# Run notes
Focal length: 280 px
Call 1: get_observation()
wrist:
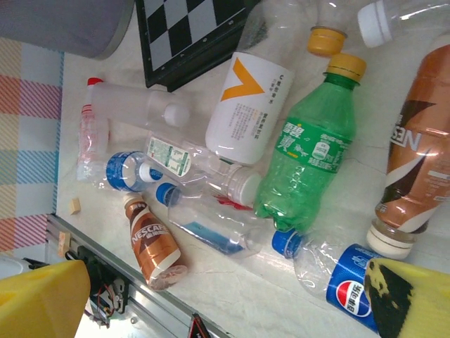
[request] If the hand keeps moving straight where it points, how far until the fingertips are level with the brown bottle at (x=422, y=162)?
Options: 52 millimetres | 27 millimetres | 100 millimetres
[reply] 100 millimetres
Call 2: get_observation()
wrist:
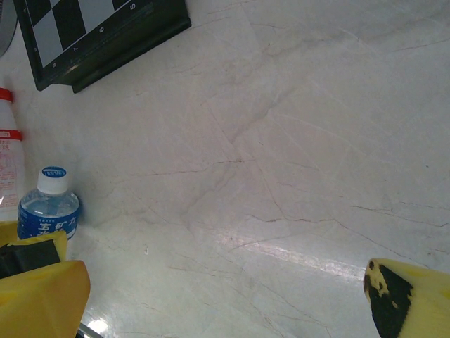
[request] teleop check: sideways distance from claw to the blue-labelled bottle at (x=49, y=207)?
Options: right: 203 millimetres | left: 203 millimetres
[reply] left: 203 millimetres
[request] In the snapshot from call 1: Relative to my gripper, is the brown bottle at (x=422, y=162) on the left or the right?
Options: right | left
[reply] right
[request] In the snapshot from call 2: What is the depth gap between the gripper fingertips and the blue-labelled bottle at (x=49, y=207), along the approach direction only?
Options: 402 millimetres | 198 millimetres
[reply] 198 millimetres
